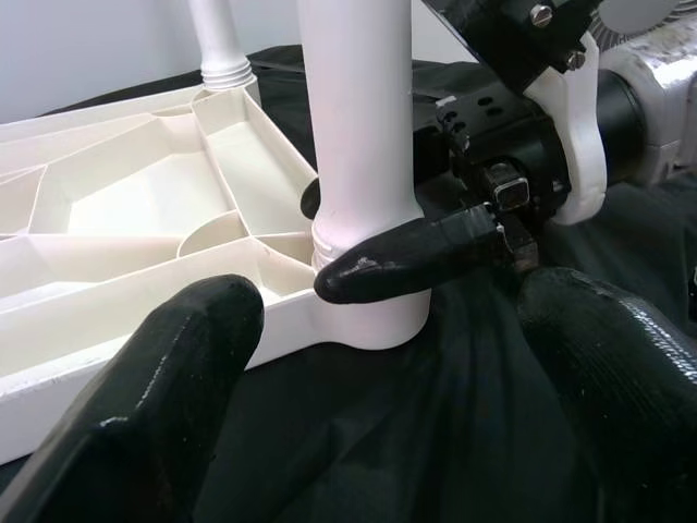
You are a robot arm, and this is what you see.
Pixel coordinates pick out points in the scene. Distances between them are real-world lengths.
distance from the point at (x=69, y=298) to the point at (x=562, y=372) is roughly 7.5 inches
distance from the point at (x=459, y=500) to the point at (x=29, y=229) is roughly 10.1 inches
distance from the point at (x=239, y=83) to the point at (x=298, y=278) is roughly 11.1 inches
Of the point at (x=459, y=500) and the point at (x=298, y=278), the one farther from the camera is the point at (x=298, y=278).
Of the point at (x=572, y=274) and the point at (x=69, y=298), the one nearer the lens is the point at (x=572, y=274).
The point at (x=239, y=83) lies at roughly 16.2 inches from the camera.
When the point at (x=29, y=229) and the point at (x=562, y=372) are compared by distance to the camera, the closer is the point at (x=562, y=372).
